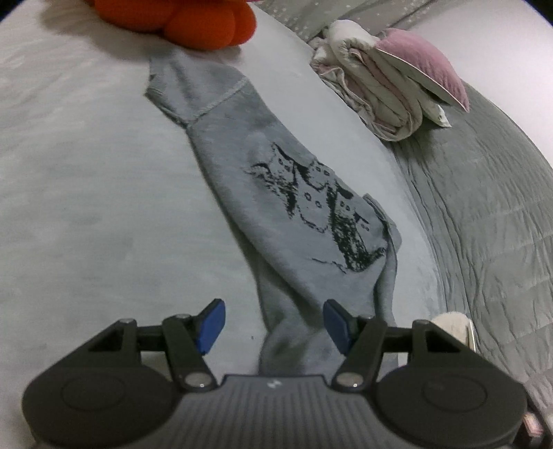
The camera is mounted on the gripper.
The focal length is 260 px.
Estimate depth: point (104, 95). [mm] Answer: Along the camera's viewing axis, point (104, 95) is 170 mm out.
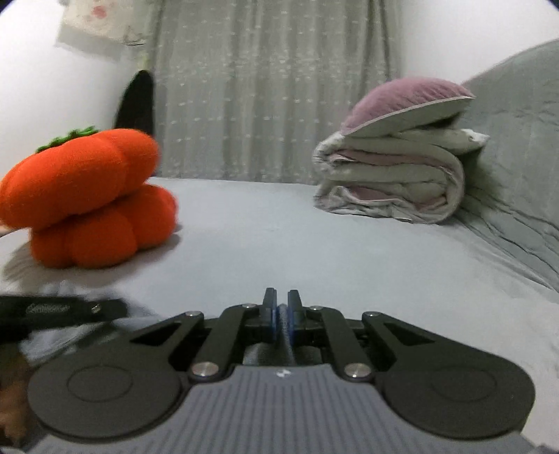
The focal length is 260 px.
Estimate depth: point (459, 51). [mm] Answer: Along the camera's viewing axis, point (459, 51) is 907 mm out.
